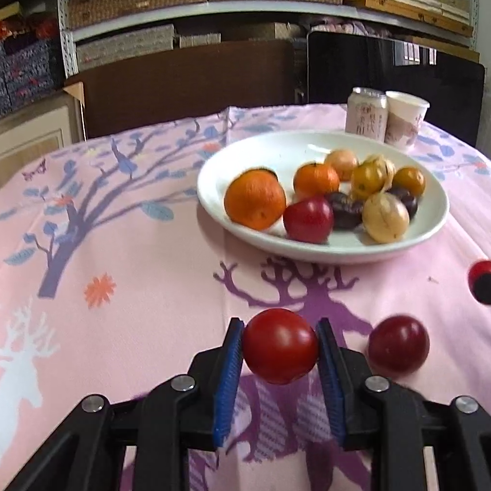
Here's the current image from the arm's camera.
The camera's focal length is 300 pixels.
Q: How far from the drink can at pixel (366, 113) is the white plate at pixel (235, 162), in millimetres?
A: 212 millimetres.
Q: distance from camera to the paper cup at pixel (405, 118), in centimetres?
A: 39.9 centimetres.
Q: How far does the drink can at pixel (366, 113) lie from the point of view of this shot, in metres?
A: 0.392 metres.
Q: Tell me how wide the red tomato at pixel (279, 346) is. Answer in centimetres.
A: 2.9 centimetres.
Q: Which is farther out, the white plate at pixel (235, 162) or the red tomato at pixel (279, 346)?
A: The white plate.
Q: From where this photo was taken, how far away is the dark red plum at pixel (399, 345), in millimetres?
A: 151 millimetres.
